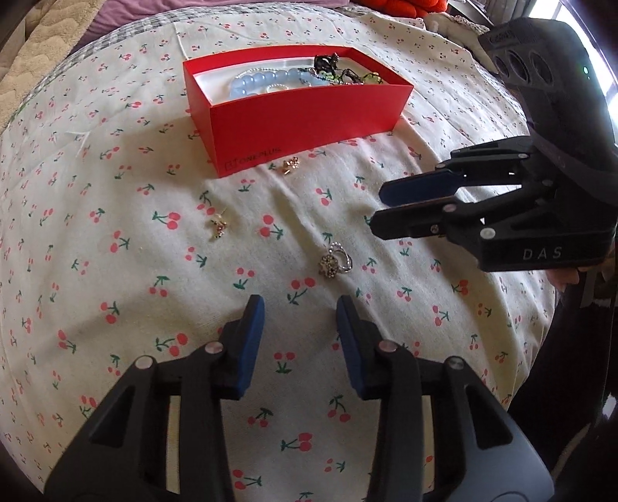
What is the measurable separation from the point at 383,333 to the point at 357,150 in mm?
143

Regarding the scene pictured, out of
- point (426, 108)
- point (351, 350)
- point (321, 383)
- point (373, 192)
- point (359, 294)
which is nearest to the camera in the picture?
point (351, 350)

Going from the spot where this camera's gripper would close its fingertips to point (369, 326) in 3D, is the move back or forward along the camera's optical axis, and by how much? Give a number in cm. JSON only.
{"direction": "back", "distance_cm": 3.8}

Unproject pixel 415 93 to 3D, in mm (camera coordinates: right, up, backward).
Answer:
(169, 218, -264)

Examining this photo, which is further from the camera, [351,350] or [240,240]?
[240,240]

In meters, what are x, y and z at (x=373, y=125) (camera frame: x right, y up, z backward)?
(0.068, 0.107, -0.190)

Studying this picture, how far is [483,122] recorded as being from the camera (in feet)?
0.895

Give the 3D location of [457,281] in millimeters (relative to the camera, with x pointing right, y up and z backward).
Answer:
(121, -29, -152)

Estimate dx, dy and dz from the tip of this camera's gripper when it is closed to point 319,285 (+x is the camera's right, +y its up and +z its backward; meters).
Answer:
(0.012, 0.011, -0.004)

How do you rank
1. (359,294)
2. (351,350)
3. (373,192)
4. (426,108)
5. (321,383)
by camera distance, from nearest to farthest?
(351,350), (321,383), (359,294), (373,192), (426,108)

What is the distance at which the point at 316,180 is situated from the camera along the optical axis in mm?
164

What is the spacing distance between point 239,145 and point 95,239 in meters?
0.113

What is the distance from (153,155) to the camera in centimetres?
15.0

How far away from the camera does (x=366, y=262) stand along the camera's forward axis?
14.7cm

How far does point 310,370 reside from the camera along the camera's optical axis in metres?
0.111

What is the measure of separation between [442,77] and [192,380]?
54.7 cm

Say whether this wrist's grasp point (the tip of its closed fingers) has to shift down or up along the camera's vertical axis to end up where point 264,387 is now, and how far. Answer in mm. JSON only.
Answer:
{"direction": "down", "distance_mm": 37}

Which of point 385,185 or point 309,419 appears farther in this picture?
point 385,185

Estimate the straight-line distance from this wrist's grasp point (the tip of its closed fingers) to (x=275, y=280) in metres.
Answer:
0.019

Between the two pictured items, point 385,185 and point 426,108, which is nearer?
point 385,185

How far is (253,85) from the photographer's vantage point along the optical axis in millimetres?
148

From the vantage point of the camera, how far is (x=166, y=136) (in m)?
0.163

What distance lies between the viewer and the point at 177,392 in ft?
0.207

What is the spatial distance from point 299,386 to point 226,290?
65 mm

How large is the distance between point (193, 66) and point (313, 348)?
22.0 cm

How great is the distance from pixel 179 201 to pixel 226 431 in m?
0.138

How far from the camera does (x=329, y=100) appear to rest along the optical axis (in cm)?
14.1
